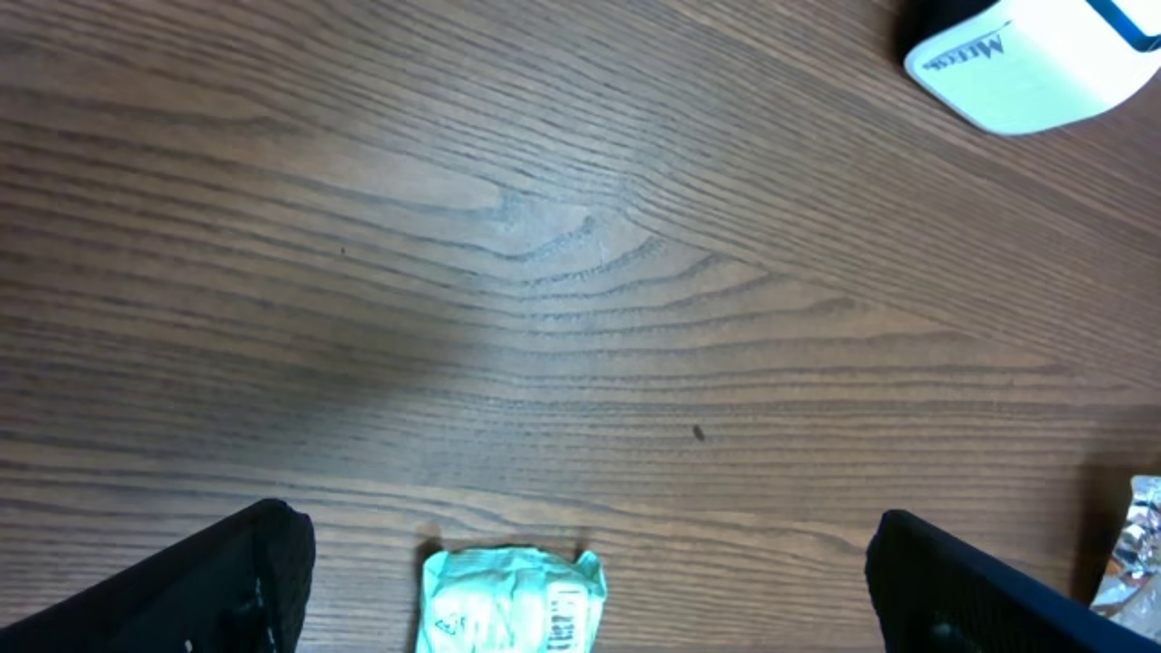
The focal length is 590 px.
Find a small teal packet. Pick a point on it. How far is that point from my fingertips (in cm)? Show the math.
Where the fingertips would meet: pixel (577, 537), depth ≈ 9.5 cm
Small teal packet: pixel (510, 601), depth ≈ 23.7 cm
Forward = object depth − fingertip depth = 23.7 − 9.5 = 14.2 cm
Right of the fingertips ≈ -2.8 cm
Down from the fingertips ≈ 7.6 cm
Total distance = √(forward² + right² + down²) = √(14.2² + (-2.8)² + 7.6²) = 16.3 cm
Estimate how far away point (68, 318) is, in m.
0.188
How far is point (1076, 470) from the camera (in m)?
0.391
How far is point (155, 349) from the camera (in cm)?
19.8
